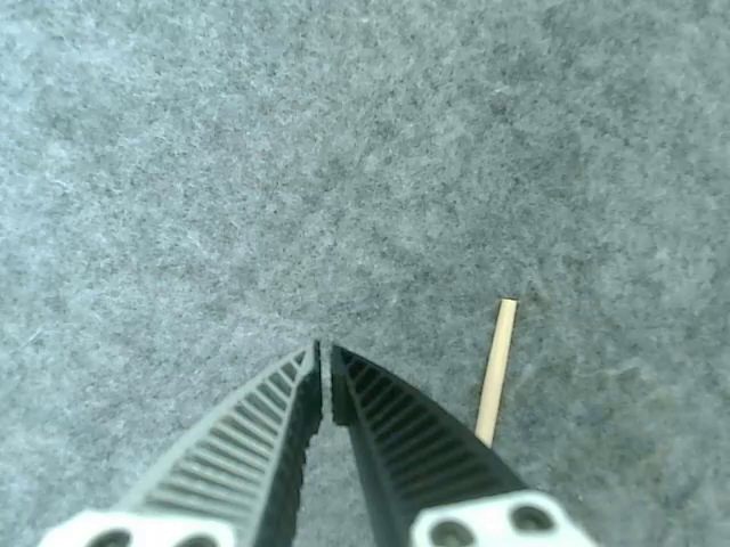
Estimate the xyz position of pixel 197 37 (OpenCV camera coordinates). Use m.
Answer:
(-0.044, -0.064, 0.138)

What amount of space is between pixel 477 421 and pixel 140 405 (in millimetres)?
102

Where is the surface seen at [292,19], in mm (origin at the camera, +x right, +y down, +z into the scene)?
(-19, -70, 141)

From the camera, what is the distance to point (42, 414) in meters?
0.146

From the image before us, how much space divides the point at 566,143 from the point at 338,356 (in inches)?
3.76

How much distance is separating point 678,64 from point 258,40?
0.419ft

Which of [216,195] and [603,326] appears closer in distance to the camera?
[216,195]

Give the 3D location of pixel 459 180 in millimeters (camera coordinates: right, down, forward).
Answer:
(29, -28, 154)

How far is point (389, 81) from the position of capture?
14.7cm

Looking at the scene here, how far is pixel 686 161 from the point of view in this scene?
0.165 metres

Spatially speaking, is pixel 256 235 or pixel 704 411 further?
pixel 704 411

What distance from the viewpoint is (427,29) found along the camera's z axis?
146mm

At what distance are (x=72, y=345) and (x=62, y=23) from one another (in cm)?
8.6

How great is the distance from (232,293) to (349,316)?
0.035 meters

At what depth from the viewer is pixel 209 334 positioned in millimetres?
149

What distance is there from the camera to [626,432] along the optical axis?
176 mm

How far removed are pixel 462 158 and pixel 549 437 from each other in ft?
0.313

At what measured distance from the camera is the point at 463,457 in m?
0.089

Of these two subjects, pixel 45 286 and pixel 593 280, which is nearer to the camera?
pixel 45 286

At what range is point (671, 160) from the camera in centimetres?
16.4

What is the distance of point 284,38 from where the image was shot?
14.1 cm
